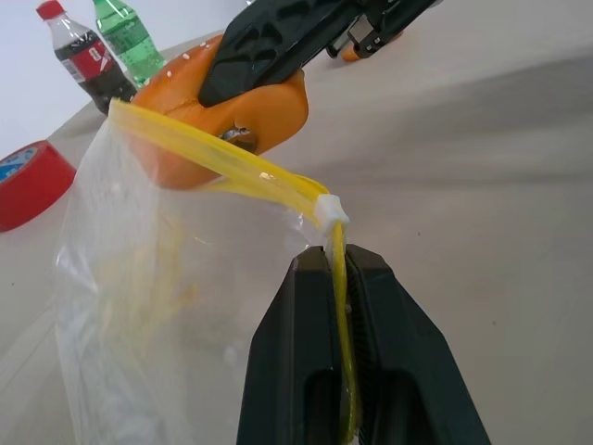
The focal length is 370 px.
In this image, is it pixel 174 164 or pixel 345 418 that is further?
pixel 174 164

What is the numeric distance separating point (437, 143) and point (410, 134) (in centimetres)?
2.1

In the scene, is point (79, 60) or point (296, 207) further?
point (79, 60)

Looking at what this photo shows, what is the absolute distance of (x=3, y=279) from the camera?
0.318 m

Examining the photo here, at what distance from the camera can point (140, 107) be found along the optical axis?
0.435 feet

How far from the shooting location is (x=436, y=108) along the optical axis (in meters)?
0.242

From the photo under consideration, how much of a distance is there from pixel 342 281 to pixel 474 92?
8.48 inches

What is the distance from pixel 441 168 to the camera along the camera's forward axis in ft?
0.659

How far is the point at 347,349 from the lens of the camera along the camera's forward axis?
0.071 meters

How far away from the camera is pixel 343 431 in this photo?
0.067 meters

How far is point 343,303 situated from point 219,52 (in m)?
0.102

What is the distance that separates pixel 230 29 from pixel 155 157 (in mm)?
53

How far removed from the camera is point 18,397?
8.18 inches

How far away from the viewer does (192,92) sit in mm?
133

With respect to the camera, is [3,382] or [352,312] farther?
[3,382]

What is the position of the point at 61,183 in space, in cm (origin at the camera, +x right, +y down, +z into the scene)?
(-27.4, -4.9, 41.9)

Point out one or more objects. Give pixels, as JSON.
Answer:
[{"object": "clear plastic bag", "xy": [140, 307]}]

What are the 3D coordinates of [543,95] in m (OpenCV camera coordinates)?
(0.143, -0.076, 0.211)
